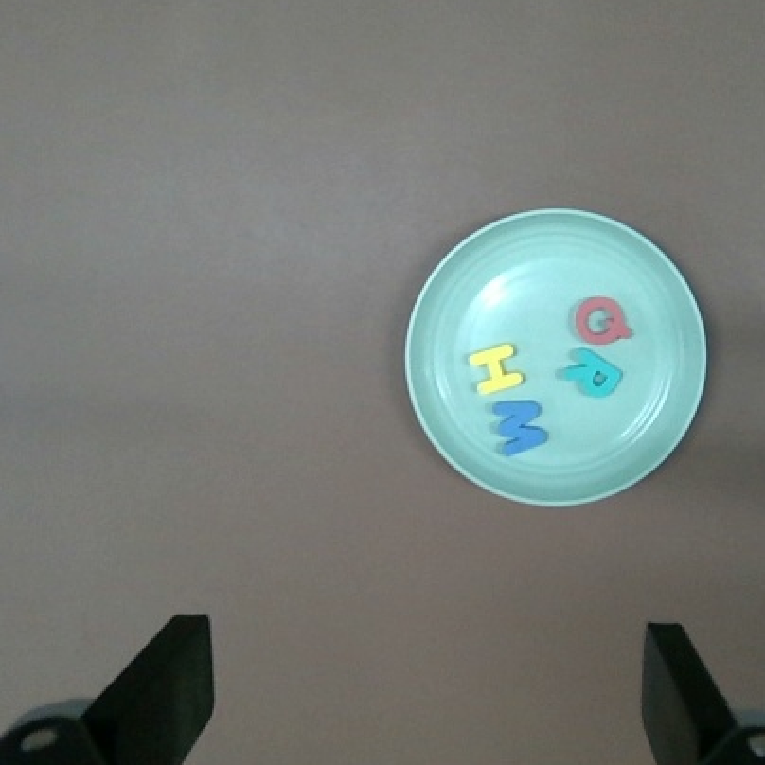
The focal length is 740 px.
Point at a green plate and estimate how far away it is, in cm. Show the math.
Pixel: (555, 336)
Endpoints: (450, 463), (661, 251)
Apparent size = sqrt((661 - 450)^2 + (463 - 251)^2) = 299 px
Real size ≈ 20.0 cm
Depth = focal length * real size / apparent size = 740 * 20.0 / 299 = 49.5 cm
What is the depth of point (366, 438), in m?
0.534
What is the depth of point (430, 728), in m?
0.563
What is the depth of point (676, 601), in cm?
53.1
